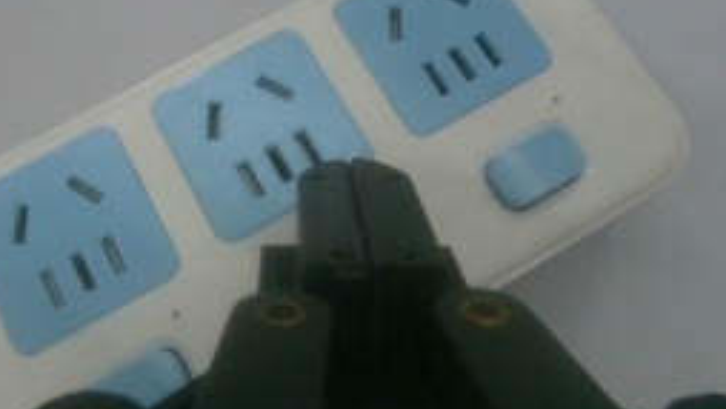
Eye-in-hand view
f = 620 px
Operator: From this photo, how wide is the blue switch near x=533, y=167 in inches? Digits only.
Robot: 0.4
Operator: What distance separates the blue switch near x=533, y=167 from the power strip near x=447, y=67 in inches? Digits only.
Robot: 1.0
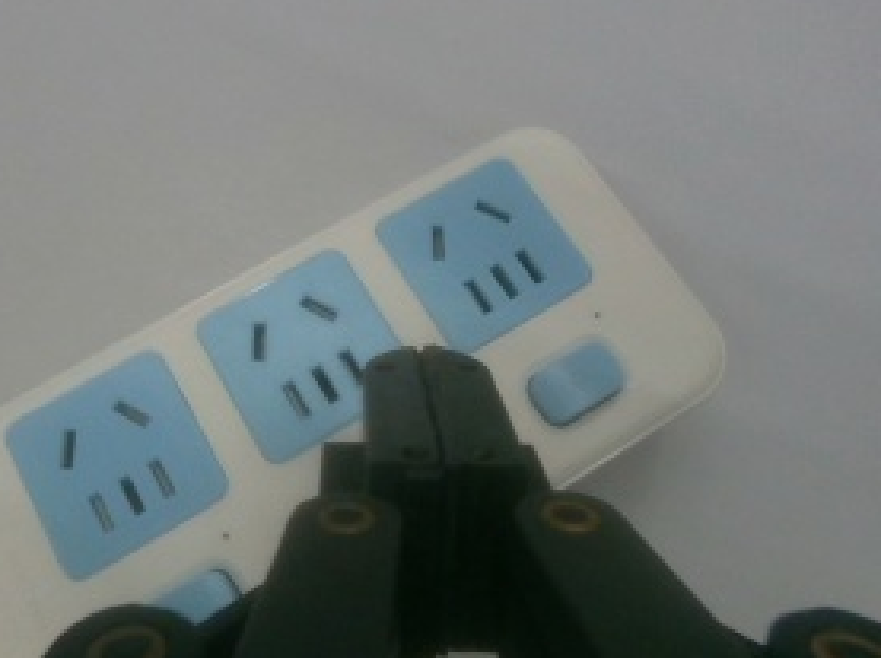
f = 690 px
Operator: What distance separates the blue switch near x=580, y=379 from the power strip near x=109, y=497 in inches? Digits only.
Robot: 3.6
